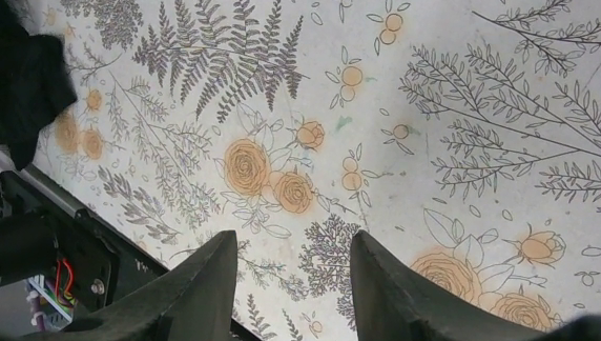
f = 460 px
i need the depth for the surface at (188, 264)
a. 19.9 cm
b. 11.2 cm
b. 11.2 cm
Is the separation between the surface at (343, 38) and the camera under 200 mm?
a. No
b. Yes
a. No
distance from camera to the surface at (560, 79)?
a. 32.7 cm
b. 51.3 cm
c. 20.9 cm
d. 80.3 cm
c. 20.9 cm
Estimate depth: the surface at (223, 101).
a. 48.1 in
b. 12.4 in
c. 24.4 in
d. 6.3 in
b. 12.4 in
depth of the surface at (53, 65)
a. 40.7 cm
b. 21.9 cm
a. 40.7 cm
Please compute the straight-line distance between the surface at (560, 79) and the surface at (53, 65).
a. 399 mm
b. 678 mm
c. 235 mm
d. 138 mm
a. 399 mm
